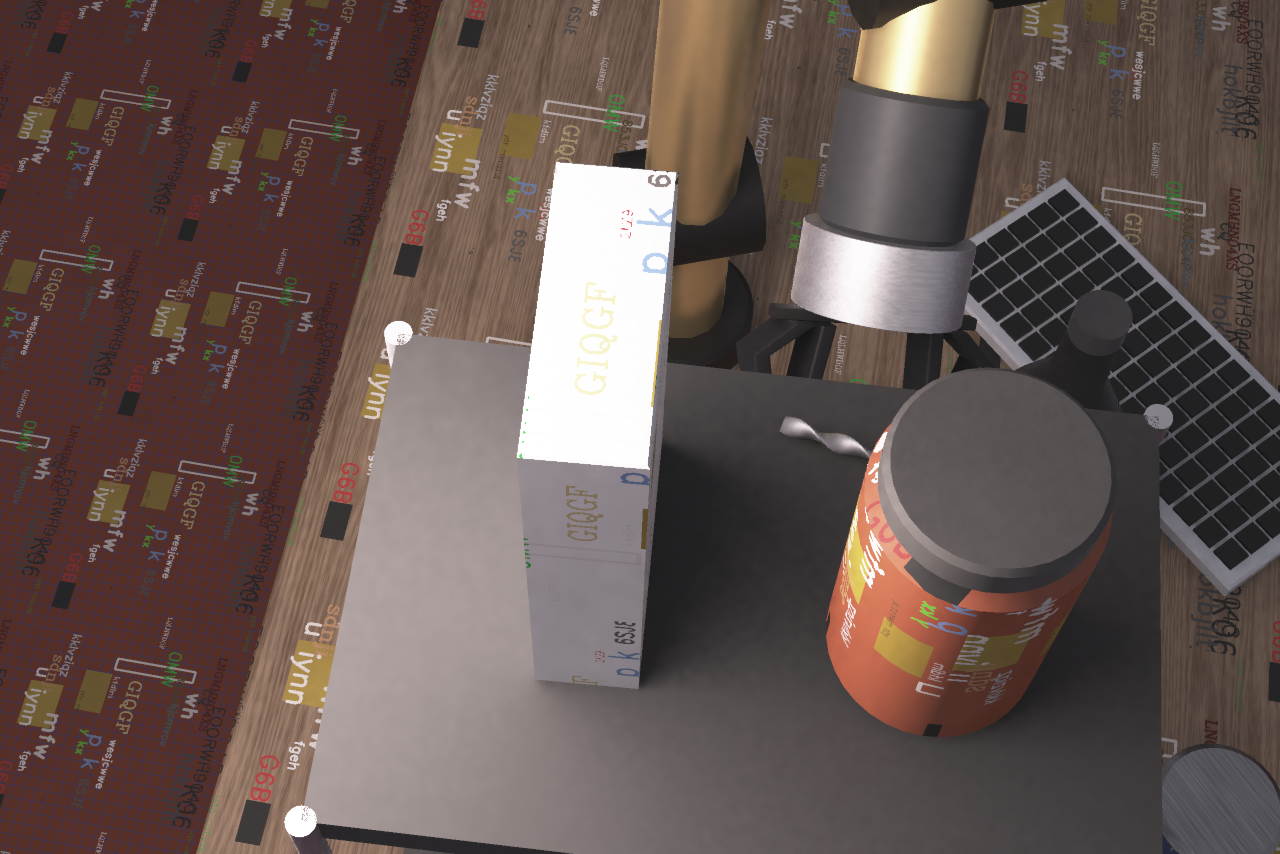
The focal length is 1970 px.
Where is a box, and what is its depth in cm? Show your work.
Position in the image: (596, 420)
Edges: (522, 418), (662, 430)
Span in the image = sqrt((662 - 522)^2 + (430 - 418)^2) = 141 px
Actual span: about 3.8 cm
Distance = focal length * actual span / span in the image = 1970 * 3.8 / 141 = 53.1 cm
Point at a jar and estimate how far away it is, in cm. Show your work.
Position in the image: (968, 549)
Edges: (860, 492), (1070, 610)
Span in the image = sqrt((1070 - 860)^2 + (610 - 492)^2) = 241 px
Actual span: about 7.0 cm
Distance = focal length * actual span / span in the image = 1970 * 7.0 / 241 = 57.2 cm
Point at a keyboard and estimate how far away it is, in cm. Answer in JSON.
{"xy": [1149, 368], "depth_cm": 132.9}
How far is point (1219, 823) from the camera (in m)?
1.088
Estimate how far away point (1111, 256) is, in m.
1.370
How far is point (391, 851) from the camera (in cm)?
118.3
